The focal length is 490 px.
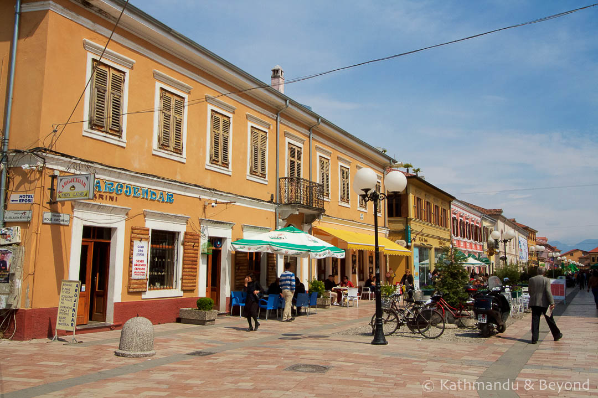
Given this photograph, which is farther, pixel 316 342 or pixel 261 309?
pixel 261 309

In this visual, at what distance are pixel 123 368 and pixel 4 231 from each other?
188 inches

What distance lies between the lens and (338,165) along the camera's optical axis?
24.0 meters

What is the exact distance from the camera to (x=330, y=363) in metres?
8.33

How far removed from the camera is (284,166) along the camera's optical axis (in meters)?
19.5

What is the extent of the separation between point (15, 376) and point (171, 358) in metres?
2.45

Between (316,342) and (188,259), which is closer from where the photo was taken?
(316,342)

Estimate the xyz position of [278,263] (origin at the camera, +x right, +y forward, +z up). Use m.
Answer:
(-0.79, 18.67, -2.47)

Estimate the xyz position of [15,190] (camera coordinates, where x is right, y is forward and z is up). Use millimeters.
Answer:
(-6123, 10562, 179)

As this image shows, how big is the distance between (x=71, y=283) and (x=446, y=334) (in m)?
8.88

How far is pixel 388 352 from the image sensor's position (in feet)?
31.2

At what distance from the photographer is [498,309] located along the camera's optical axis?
12.1m

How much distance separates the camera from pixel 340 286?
2227cm

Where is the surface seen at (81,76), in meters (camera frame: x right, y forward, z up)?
(-5.11, 11.51, 2.89)

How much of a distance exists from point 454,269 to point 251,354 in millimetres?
6670

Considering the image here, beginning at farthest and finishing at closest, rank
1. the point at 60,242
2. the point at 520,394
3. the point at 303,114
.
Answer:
the point at 303,114 > the point at 60,242 > the point at 520,394

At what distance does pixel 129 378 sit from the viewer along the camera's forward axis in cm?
709

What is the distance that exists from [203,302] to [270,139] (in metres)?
7.63

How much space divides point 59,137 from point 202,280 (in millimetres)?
6110

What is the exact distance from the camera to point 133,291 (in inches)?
492

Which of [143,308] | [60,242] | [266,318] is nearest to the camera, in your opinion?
[60,242]

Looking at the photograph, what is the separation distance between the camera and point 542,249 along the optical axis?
96.6 ft
